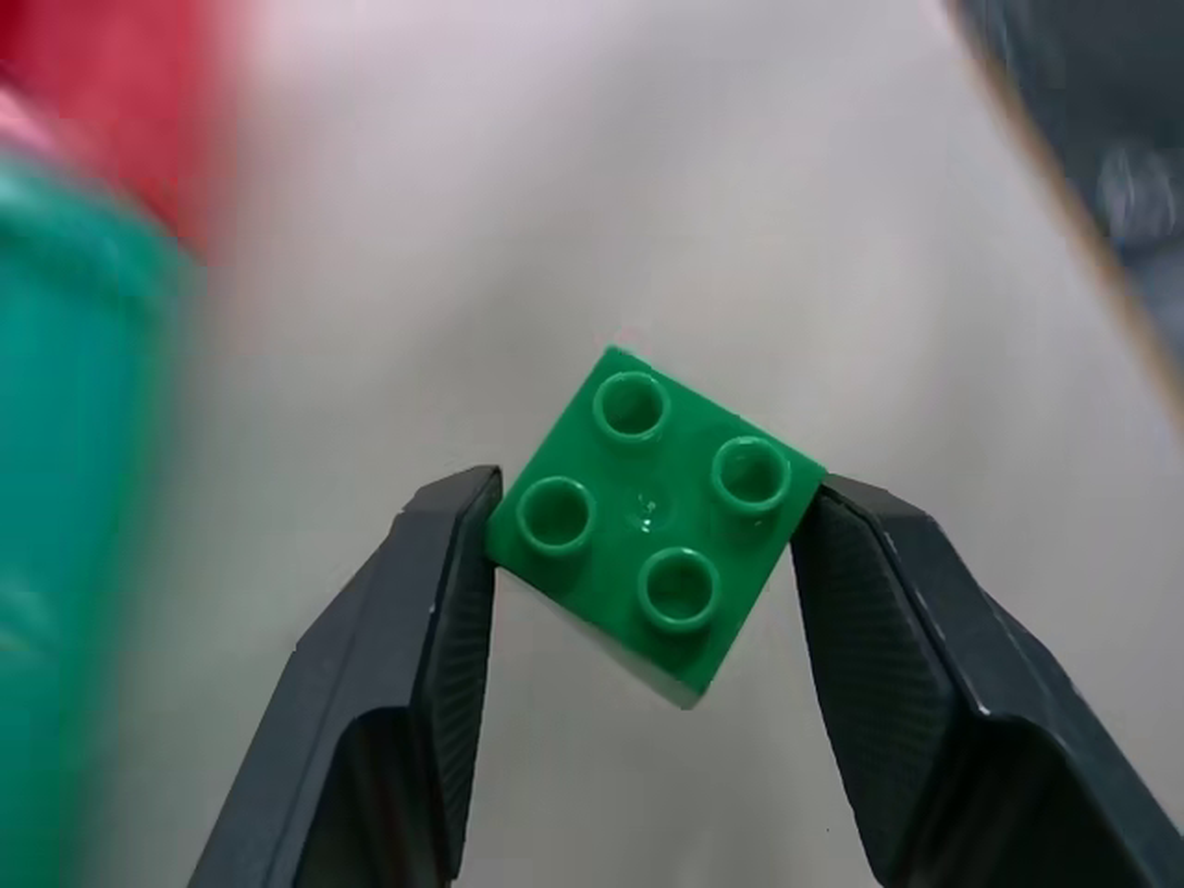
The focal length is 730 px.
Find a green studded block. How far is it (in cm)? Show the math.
Location: (657, 526)
Endpoints: (533, 457), (761, 591)
Span in pixels = √((761 - 533)² + (591 - 457)²) = 264 px
Actual span ≈ 3.2 cm
Depth = focal length · actual span / span in pixels = 730 · 3.2 / 264 = 8.8 cm
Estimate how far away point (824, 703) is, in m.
0.09
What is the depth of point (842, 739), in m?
0.08
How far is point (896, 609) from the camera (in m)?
0.07
